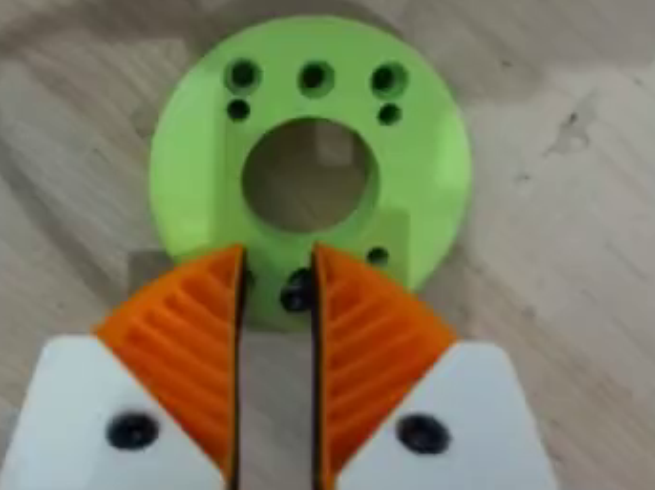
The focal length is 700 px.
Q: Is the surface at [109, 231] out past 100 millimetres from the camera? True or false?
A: True
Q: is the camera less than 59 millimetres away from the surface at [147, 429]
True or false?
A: False
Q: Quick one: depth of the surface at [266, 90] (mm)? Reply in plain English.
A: Looks like 189 millimetres.
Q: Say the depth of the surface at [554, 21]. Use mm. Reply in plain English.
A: I'd say 202 millimetres.
